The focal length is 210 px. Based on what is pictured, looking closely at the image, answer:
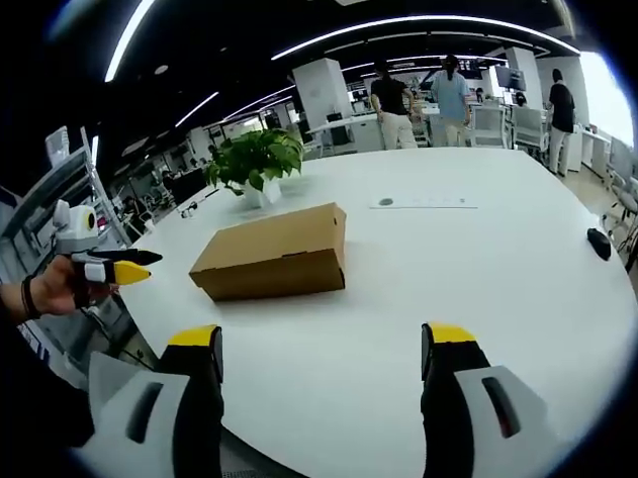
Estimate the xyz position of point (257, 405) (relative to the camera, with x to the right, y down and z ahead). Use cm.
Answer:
(-8.3, 22.6, 21.4)

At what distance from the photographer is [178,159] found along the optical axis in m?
4.95

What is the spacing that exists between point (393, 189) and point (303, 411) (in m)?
0.60

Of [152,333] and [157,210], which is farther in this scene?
[157,210]

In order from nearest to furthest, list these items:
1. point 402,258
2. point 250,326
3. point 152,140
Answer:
1. point 250,326
2. point 402,258
3. point 152,140

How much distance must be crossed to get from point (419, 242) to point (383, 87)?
7.929 feet

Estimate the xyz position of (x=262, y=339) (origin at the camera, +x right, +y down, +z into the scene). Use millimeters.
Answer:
(-92, 163, 312)

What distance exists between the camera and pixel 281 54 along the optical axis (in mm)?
3030

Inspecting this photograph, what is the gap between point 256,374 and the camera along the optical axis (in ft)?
0.85

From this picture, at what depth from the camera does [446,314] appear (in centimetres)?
25.2

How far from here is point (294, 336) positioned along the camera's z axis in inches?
11.92

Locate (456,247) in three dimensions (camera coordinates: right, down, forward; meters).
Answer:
(0.261, 0.017, 0.345)

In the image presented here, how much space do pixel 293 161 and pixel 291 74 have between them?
5.70 metres

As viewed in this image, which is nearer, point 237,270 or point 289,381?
point 289,381

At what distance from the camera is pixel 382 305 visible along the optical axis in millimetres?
304

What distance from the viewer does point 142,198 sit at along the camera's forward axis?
4240 mm

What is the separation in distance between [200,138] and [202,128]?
0.33 metres

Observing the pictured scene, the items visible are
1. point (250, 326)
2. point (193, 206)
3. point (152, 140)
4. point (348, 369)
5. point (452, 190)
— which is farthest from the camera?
point (152, 140)

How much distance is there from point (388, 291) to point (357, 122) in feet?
10.07

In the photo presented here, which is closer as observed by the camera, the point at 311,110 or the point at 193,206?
the point at 193,206

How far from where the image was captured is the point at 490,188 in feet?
1.50

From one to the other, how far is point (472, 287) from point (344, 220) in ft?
0.88

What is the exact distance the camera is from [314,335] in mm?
296
